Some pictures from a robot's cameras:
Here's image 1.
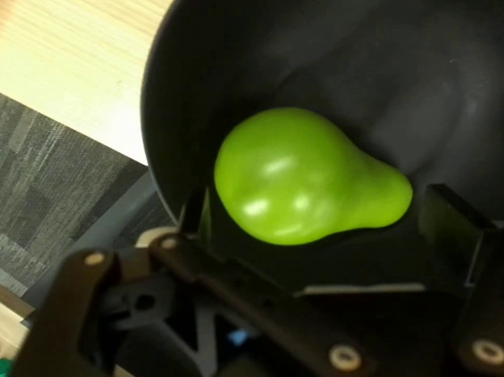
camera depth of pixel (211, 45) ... 6.7 in.
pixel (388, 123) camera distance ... 7.9 in.
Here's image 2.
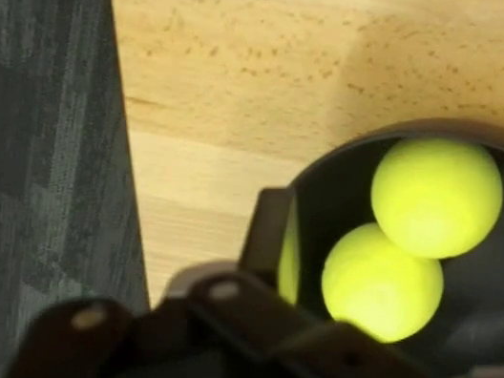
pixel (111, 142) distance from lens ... 56.9 in.
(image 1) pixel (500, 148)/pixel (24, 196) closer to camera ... Pixel (500, 148).
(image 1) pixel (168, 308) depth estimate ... 4.0 in.
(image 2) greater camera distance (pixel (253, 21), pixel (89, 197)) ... Pixel (89, 197).
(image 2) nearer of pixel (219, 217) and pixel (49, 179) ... Pixel (219, 217).
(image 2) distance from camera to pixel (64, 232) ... 63.7 in.
